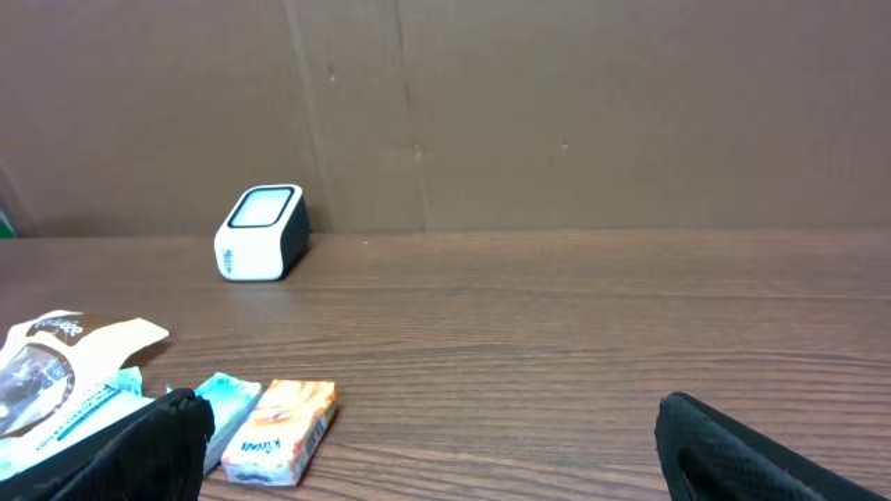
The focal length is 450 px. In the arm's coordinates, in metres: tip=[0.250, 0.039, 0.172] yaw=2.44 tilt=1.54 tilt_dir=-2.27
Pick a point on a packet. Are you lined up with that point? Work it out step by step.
Packet: at (270, 450)
Going straight down, the gripper lands: below the picture
Error right in the picture ≈ -0.127 m
Error up in the picture ≈ 0.132 m
Picture right, in the arm's axes = (cos(yaw), sin(yaw)) = (cos(2.44), sin(2.44)) = (-0.764, 0.645)
Picture up, in the arm's axes = (-sin(yaw), cos(yaw)) = (-0.645, -0.764)
Move = error right × picture right + error up × picture up = -0.127 × (-0.764, 0.645) + 0.132 × (-0.645, -0.764) = (0.012, -0.183) m
Target = tip + move = (0.250, 0.039) + (0.012, -0.183) = (0.262, -0.144) m
Length of the move = √(0.012² + (-0.183)²) = 0.183 m
Lined up (within 0.02 m)? 0.183 ≥ 0.02, so no
